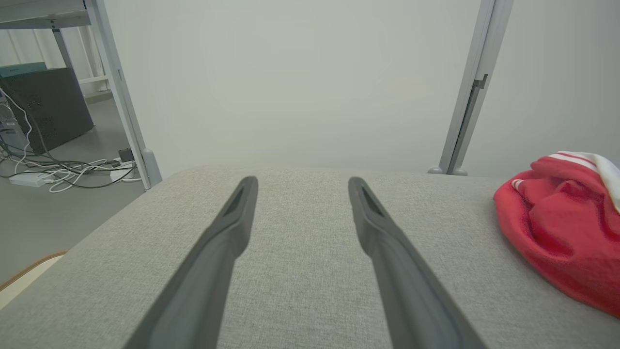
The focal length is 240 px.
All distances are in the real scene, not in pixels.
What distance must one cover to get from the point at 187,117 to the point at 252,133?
0.212 meters

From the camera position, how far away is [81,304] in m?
0.201

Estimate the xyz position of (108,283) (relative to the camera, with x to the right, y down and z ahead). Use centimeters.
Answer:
(-19.6, 10.9, 22.0)

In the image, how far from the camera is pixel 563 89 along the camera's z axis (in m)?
0.542

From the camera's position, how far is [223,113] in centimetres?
70.5

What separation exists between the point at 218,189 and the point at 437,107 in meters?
0.563

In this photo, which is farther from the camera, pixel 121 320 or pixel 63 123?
pixel 63 123

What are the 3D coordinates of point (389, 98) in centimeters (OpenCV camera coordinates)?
(20.4, -18.8, 61.6)

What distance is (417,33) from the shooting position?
0.539 m

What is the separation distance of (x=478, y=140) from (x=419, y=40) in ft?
1.019

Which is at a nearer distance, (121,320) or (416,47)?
(121,320)

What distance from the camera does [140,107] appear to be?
0.735 meters

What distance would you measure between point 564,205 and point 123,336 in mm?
397

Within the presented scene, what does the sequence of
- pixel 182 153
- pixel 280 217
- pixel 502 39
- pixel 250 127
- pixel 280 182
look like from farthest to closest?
pixel 182 153 > pixel 250 127 > pixel 502 39 > pixel 280 182 > pixel 280 217

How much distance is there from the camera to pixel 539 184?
0.848 feet

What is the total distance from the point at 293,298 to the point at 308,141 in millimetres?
540

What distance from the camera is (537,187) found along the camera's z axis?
25.8 centimetres

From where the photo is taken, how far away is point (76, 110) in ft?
4.879

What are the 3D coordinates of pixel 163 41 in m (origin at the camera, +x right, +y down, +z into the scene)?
(-0.402, -0.351, 0.629)

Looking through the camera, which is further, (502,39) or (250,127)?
(250,127)

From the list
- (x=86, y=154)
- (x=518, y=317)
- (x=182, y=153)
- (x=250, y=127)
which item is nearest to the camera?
(x=518, y=317)

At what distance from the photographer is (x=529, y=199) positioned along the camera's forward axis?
25.4 cm

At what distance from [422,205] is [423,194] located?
0.033 m
